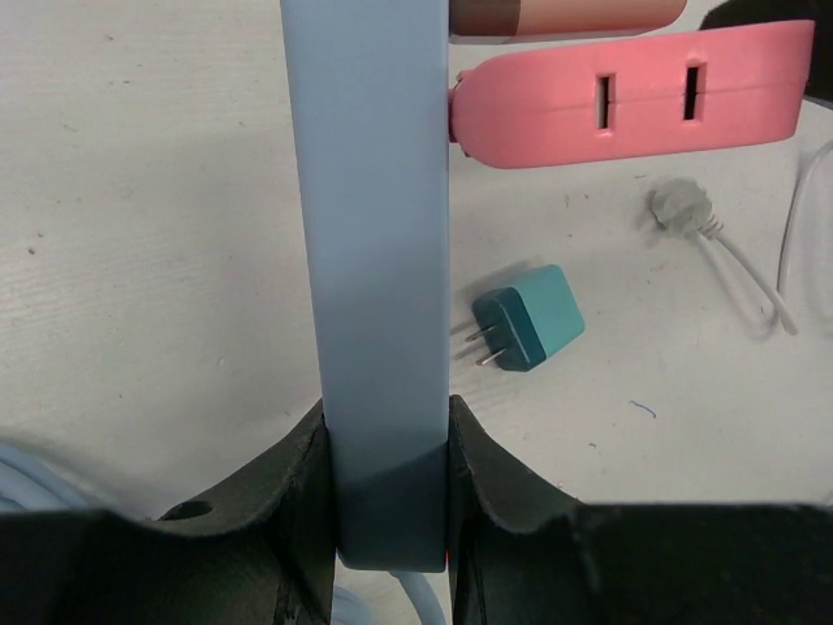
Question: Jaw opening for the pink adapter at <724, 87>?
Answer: 1.7 cm

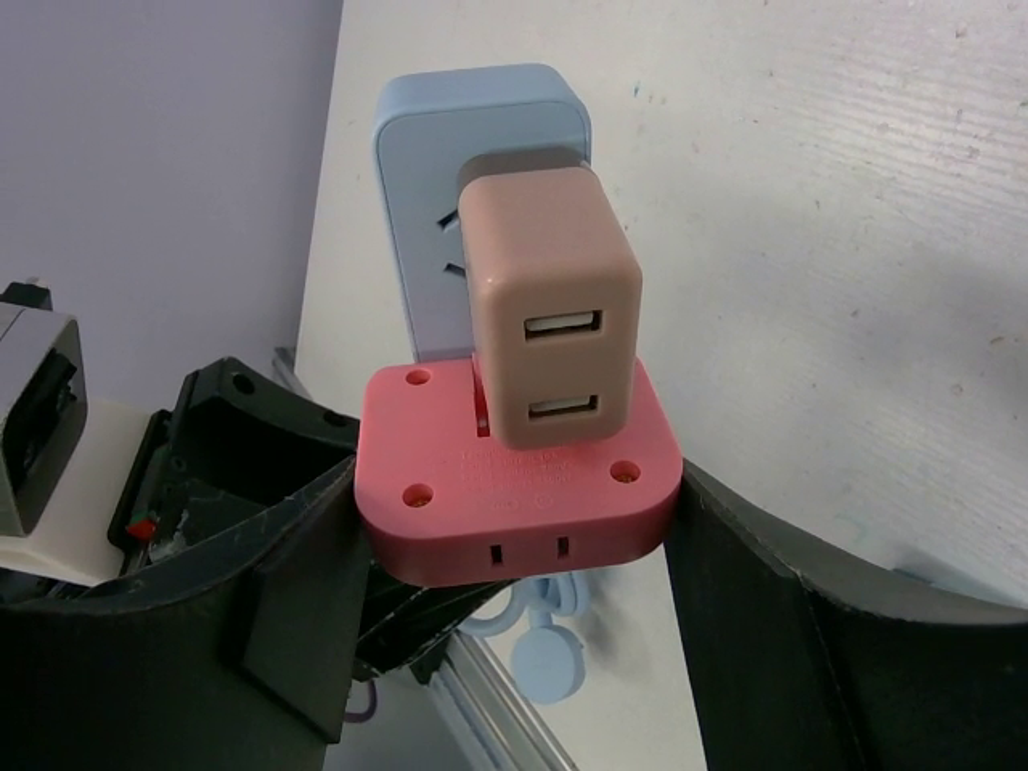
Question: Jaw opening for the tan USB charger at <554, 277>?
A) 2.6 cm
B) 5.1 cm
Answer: A

